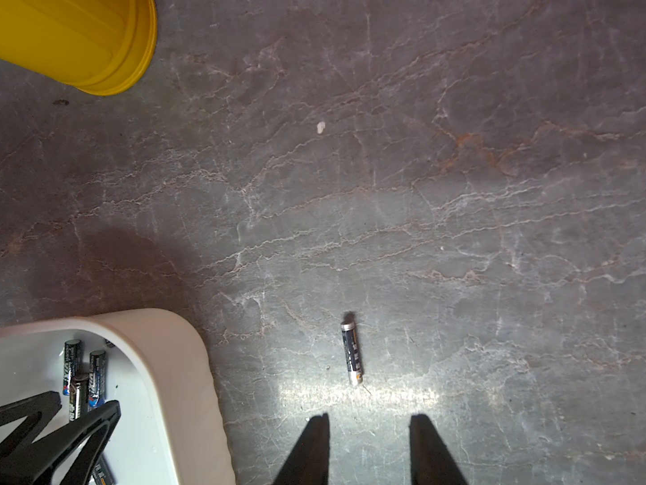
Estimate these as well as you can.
Query: How much more forward travel do the fingers need to be level with the battery at (350, 343)?
1. 0.178 m
2. 0.103 m
Result: 2
